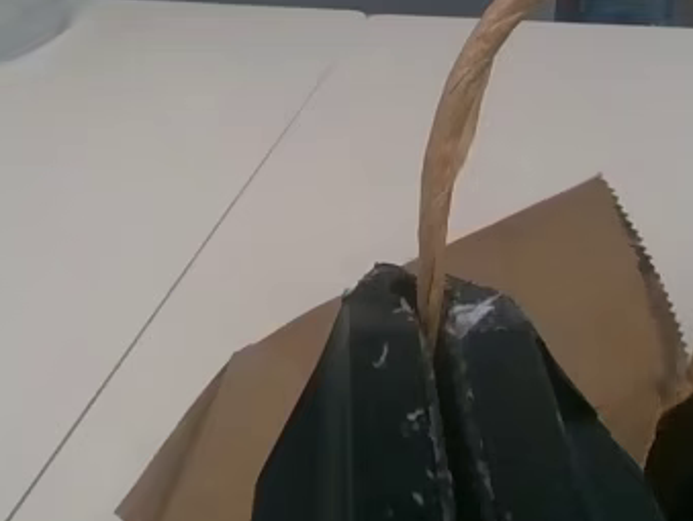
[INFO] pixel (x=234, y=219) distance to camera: 45.3 centimeters
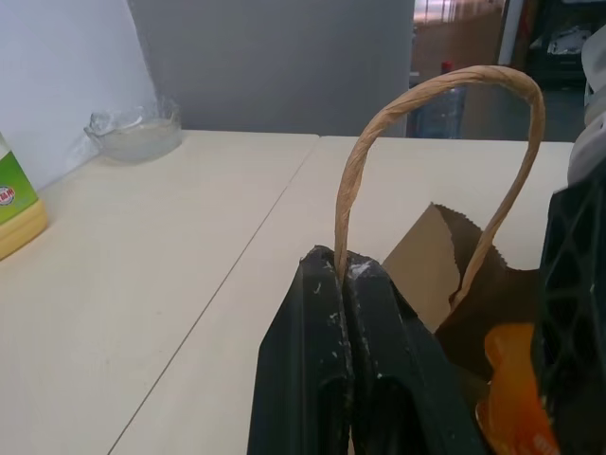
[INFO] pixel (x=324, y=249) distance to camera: 8.7 centimeters
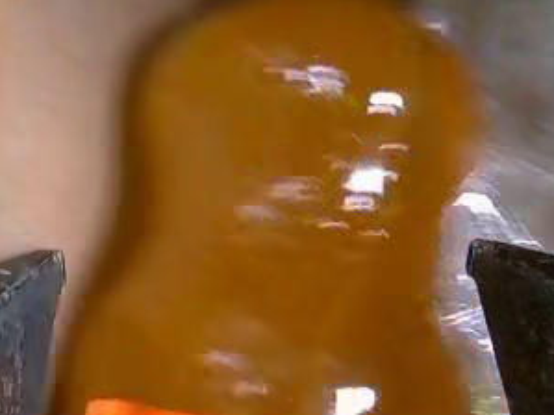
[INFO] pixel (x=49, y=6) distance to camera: 10.2 centimeters
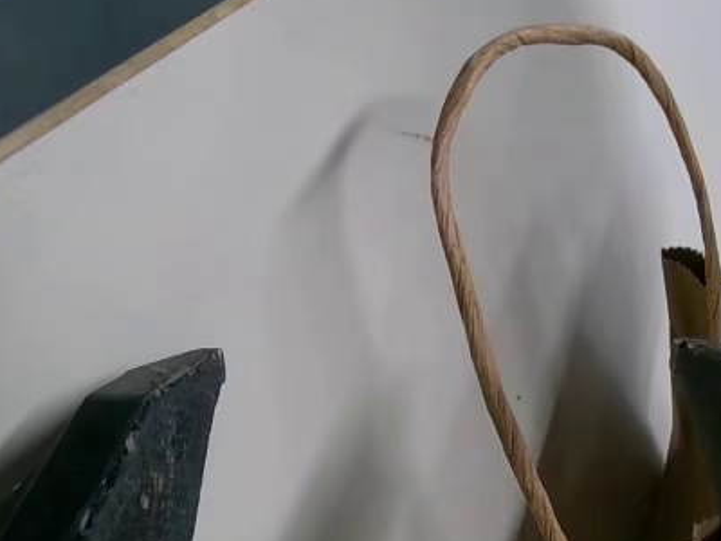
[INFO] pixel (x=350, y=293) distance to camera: 14.0 centimeters
